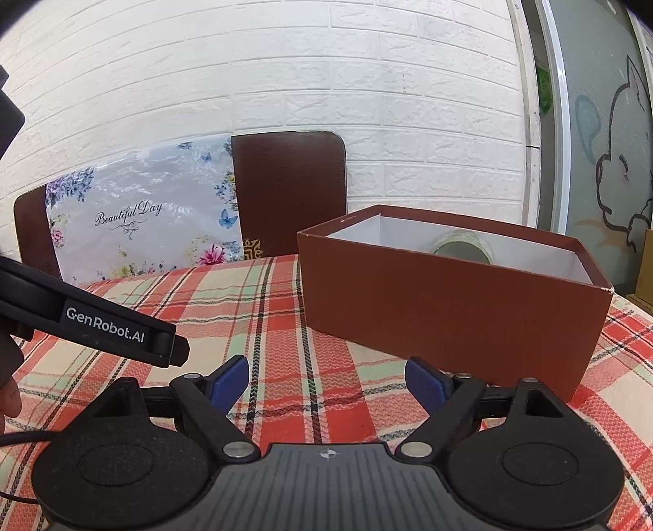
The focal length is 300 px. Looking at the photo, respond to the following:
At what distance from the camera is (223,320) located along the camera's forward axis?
13.99 inches

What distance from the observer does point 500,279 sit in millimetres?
191

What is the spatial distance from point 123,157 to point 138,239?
0.179m

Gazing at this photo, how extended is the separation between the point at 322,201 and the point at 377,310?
35.5 cm

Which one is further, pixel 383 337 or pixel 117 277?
pixel 117 277

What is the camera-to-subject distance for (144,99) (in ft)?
1.442

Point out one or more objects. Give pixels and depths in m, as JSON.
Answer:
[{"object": "brown box", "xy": [449, 302], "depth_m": 0.221}]

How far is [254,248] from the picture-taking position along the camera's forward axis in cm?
57.5

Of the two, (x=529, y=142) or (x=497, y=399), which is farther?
(x=529, y=142)

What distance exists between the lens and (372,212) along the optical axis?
40.6 centimetres

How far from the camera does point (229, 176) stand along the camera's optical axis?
51.8 cm

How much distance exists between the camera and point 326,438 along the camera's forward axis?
0.628 ft

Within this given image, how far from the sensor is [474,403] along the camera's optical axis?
0.075 m

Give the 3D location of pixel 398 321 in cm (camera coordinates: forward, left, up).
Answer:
(25.8, -5.8, -2.9)

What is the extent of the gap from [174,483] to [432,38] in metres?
0.783

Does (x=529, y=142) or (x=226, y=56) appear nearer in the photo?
(x=226, y=56)

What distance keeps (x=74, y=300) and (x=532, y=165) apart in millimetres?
867

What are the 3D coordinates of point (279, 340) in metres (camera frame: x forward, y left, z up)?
(0.312, 0.055, -0.056)
